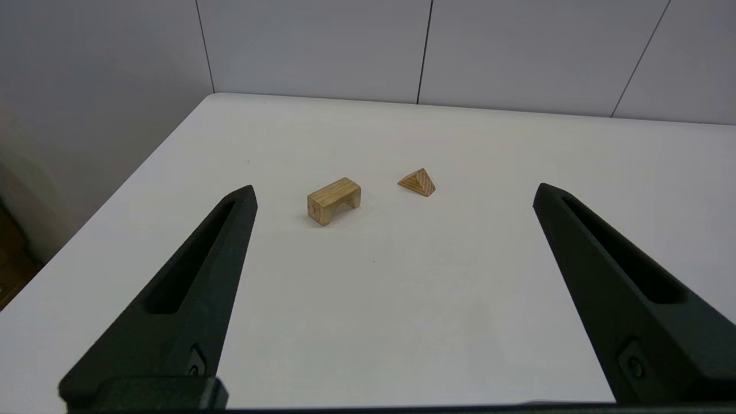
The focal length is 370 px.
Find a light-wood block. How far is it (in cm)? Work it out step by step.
Pixel: (341, 193)
Opposite edges: (308, 214), (359, 186)
Apparent span = √((359 - 308)² + (214 - 186)²) = 58 px
Physical span ≈ 6.8 cm
Distance = focal length · physical span / apparent span = 370 · 6.8 / 58 = 43.4 cm
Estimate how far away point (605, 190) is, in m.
0.527
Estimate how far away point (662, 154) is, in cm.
62.4
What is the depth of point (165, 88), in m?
0.716
